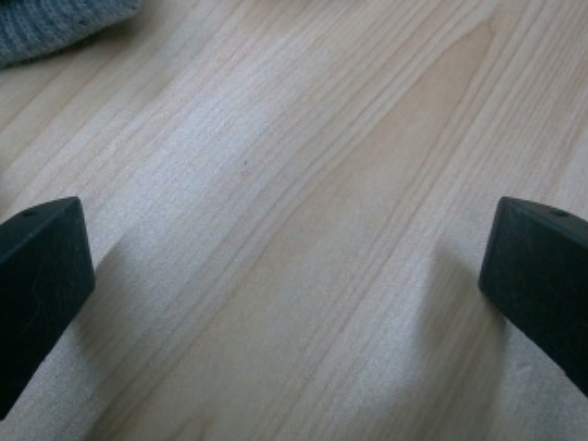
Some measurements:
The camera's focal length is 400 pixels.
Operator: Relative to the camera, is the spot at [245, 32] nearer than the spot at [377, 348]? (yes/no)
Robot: no
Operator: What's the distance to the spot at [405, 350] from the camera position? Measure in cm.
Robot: 9.1
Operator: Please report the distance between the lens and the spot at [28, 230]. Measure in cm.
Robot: 6.1
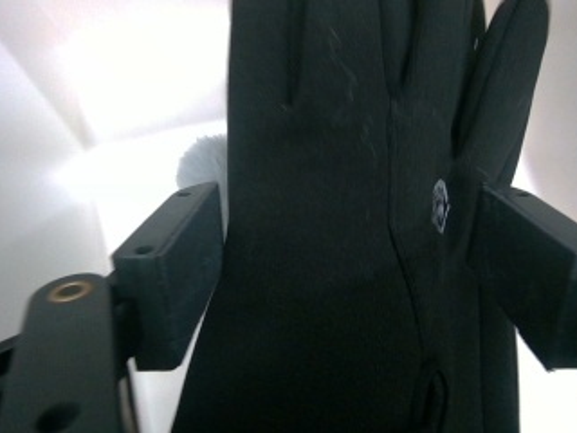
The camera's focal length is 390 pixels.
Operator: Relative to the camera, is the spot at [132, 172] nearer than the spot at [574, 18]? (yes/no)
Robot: yes
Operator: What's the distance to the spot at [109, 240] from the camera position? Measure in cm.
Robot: 17.6
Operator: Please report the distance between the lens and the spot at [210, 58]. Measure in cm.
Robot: 19.6
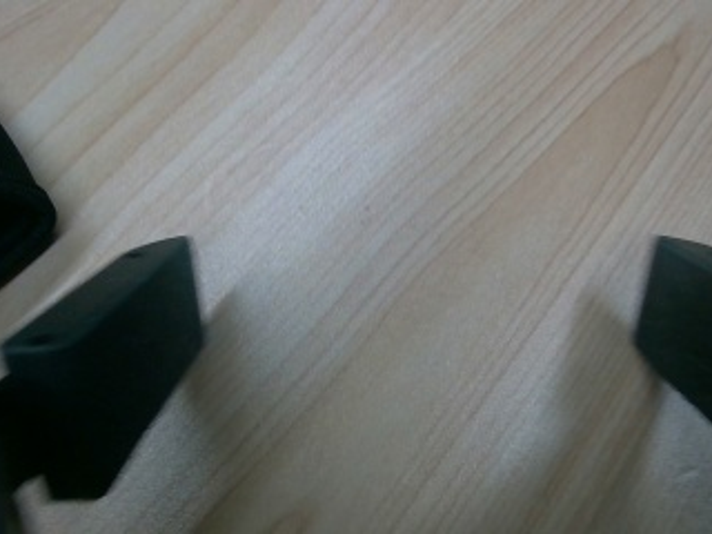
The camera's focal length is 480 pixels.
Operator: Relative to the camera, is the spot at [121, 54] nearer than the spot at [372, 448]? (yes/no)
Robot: no
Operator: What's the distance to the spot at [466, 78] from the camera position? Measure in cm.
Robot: 12.1
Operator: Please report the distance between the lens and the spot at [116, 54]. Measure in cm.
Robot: 12.8
